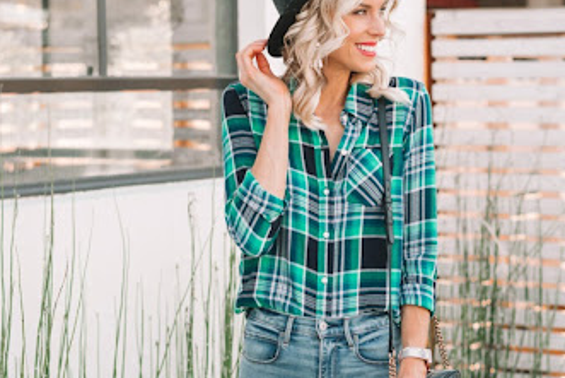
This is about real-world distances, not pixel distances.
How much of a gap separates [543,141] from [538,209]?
0.84ft

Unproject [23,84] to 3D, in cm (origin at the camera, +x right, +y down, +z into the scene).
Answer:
(-61, -24, 345)

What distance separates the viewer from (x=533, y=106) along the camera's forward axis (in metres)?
4.83

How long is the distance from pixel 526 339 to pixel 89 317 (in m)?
1.89

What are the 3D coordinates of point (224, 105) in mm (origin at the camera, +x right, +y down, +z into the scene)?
(-87, -125, 2212)

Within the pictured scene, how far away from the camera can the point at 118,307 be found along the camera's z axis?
11.5ft

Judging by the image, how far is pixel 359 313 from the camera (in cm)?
212

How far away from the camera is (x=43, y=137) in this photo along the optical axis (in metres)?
3.52

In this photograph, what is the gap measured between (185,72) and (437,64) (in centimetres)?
124

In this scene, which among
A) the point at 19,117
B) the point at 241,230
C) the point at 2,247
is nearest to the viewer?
the point at 241,230

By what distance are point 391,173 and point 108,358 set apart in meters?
1.49

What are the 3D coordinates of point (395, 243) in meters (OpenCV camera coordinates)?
(0.17, 0.08, 2.15)

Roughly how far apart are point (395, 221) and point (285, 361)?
263 mm

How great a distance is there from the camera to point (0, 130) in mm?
3374

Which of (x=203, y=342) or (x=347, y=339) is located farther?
(x=203, y=342)

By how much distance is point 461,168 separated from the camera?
4.91 metres

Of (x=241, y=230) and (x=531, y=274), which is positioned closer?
(x=241, y=230)

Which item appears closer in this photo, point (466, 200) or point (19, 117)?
point (19, 117)

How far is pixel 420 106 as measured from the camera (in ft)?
7.26

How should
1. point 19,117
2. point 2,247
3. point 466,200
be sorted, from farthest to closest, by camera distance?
point 466,200
point 19,117
point 2,247

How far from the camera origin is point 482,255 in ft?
14.9

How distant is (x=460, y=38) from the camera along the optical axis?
17.0 feet

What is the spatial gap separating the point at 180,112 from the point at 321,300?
6.38ft
